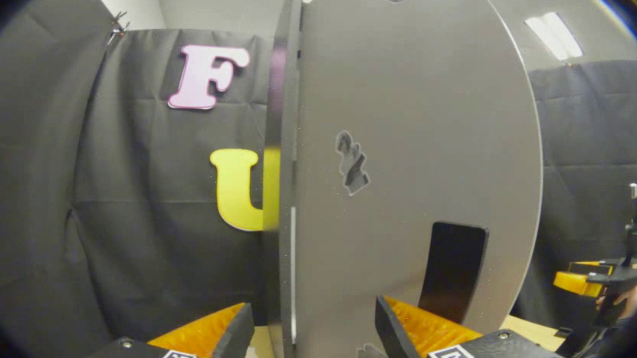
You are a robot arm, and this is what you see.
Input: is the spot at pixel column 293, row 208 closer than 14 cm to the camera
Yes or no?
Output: no
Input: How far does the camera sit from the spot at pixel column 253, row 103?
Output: 93.0 cm
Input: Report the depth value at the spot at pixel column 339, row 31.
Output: 26.3 cm
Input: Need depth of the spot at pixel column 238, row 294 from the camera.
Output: 82.5 cm
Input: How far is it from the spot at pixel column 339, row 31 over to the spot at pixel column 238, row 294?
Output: 98.3 cm
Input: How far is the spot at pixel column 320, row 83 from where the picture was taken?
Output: 29.3 cm
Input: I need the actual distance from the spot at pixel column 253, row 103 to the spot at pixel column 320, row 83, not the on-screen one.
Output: 72.1 cm
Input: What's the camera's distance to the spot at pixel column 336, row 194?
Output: 26.9 cm
